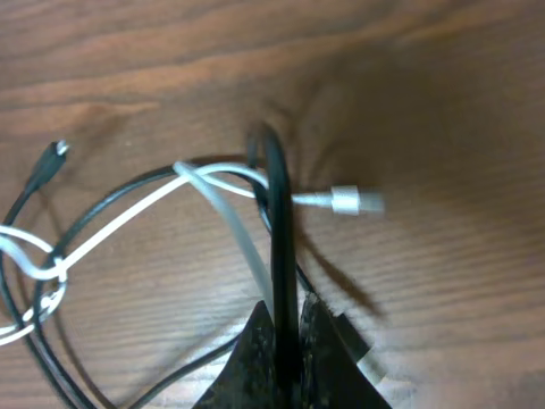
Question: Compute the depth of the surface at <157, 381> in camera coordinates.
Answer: 21.3 centimeters

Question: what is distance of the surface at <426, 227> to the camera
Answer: 19.1 centimeters

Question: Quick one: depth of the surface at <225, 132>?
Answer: 20.9 centimeters

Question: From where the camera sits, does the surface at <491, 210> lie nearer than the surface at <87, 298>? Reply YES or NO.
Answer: YES

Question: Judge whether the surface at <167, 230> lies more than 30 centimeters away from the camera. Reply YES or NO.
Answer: NO

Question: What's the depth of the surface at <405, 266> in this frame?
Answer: 19.3 centimeters

